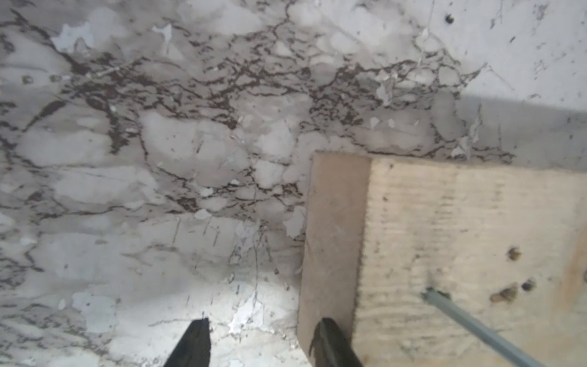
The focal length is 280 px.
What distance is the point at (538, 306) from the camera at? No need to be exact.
121 millimetres.
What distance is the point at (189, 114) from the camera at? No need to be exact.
99 millimetres.
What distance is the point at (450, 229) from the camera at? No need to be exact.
98 millimetres.
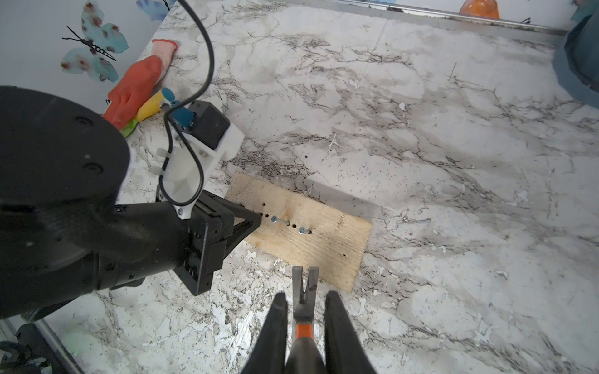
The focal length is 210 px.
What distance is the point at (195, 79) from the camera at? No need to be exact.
430 millimetres.
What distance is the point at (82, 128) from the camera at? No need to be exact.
89 millimetres.
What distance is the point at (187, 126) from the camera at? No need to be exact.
163 millimetres.
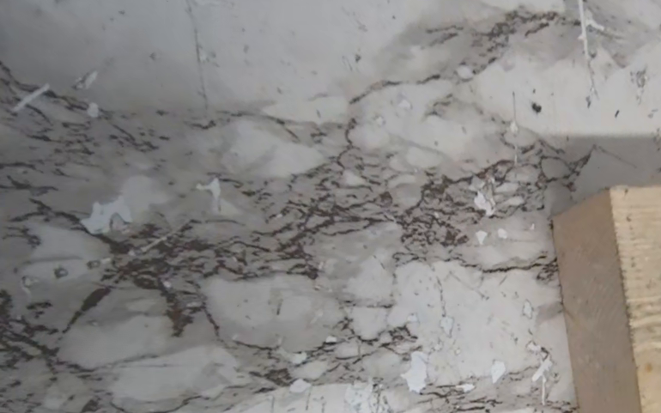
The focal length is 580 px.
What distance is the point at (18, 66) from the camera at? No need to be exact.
201 millimetres.
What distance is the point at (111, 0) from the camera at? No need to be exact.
210 millimetres.
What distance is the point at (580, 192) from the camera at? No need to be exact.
223 millimetres.
